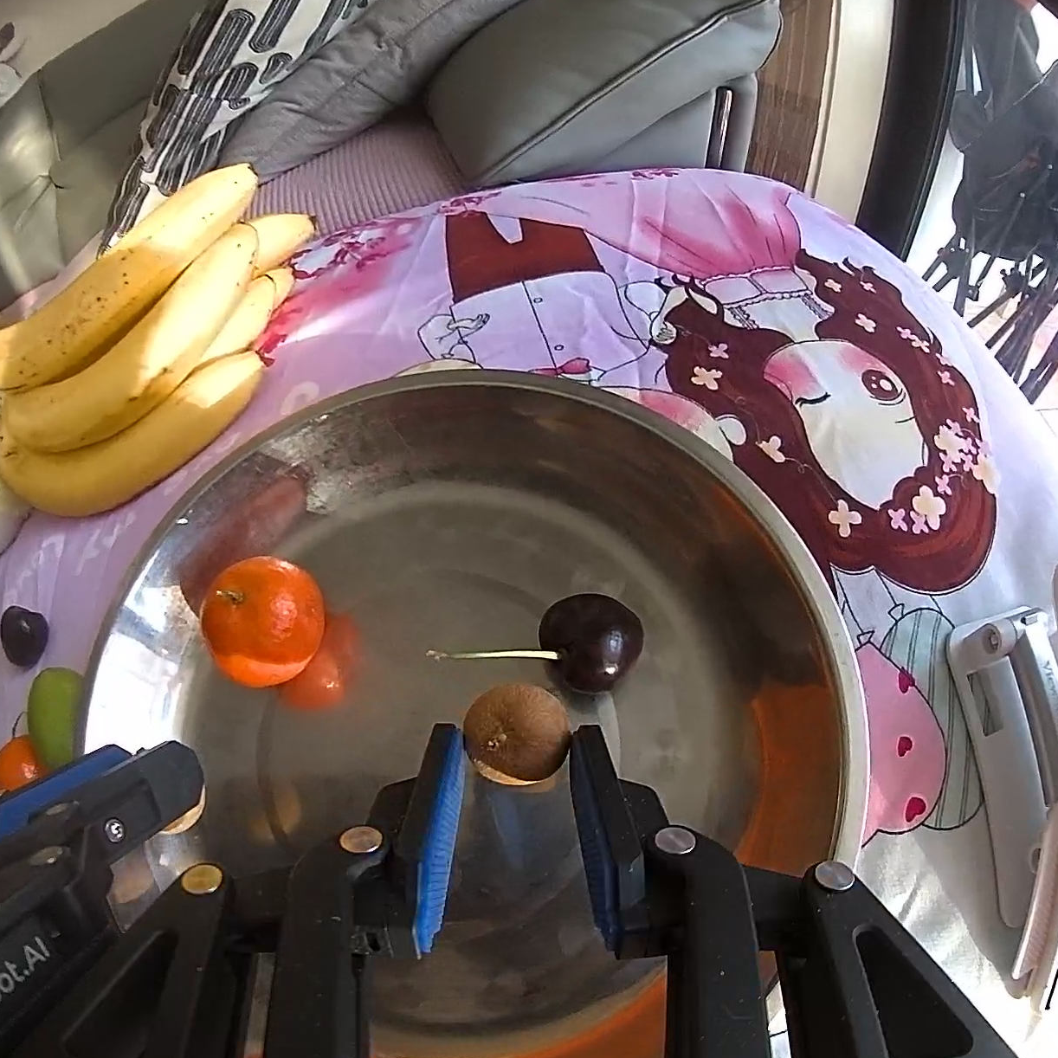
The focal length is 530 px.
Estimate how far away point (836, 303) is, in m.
0.202
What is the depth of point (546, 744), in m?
0.117
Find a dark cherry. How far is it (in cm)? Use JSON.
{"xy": [592, 643], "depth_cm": 13.6}
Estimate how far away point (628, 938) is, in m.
0.066
